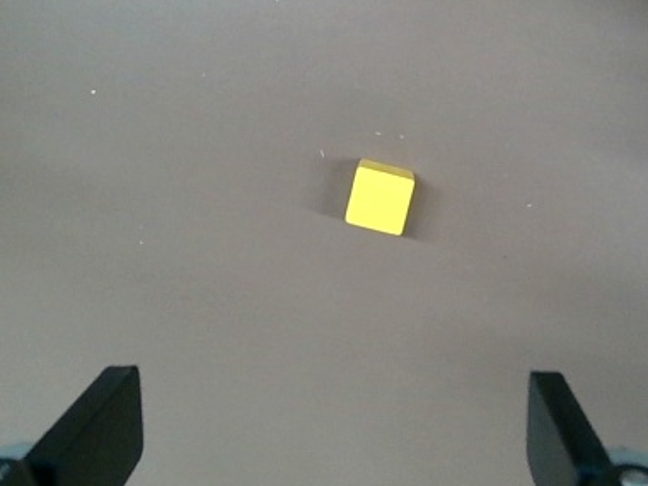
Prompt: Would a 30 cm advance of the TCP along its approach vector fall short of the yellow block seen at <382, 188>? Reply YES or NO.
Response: YES.

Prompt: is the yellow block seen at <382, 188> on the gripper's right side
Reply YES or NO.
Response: YES.

